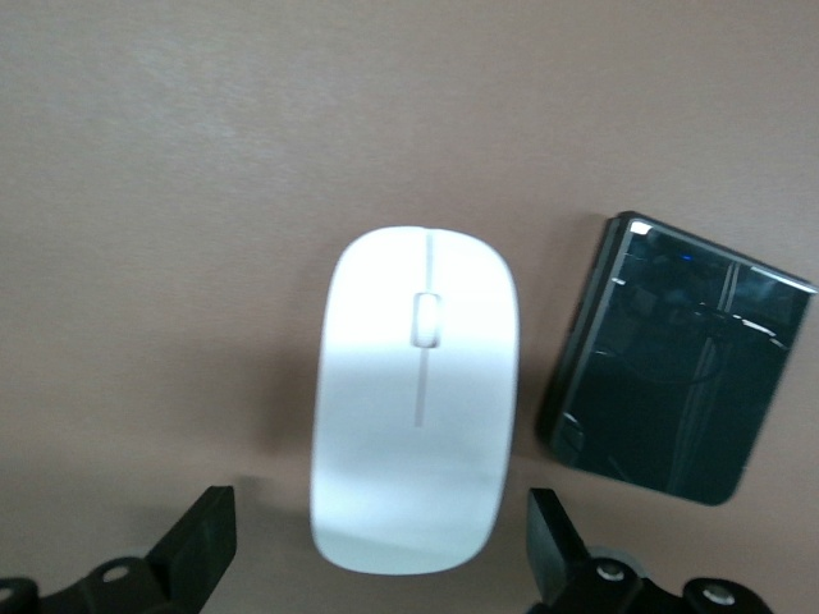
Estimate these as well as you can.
The arm's lateral step to align the jaws with the mouse @ (413, 422) is 0.011 m to the right.
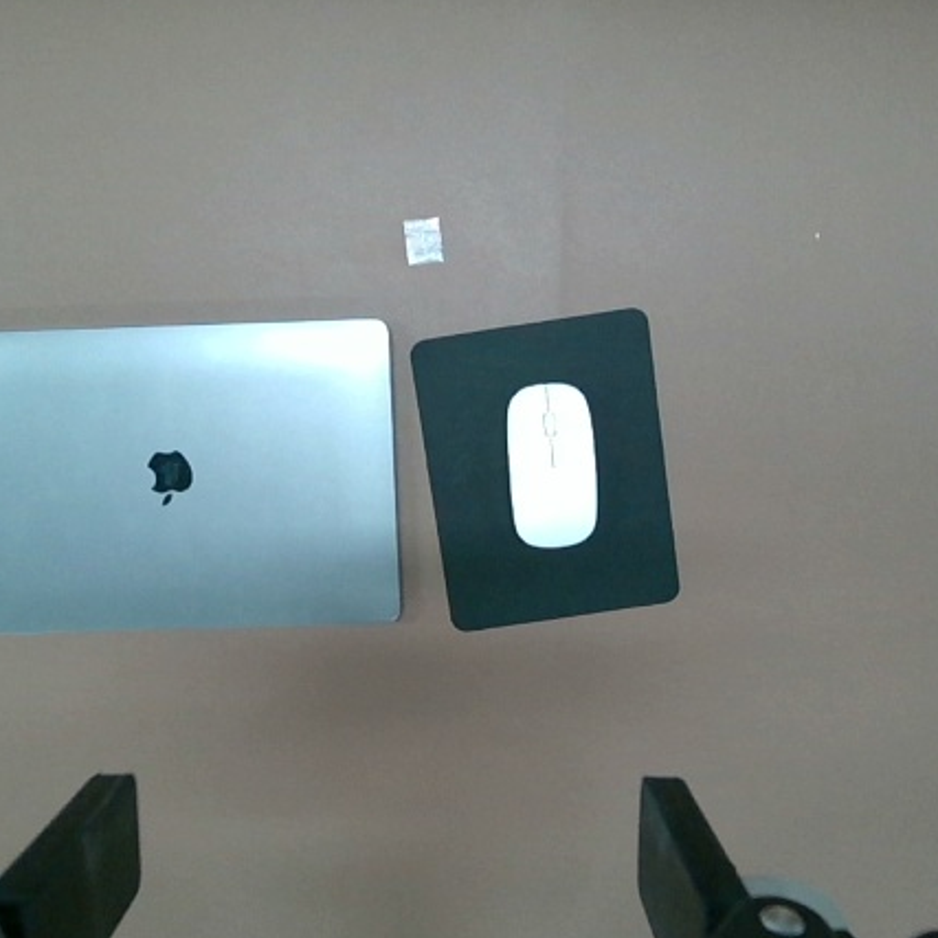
The arm's lateral step to align the jaws with the mouse @ (548, 416) is 0.081 m to the right.
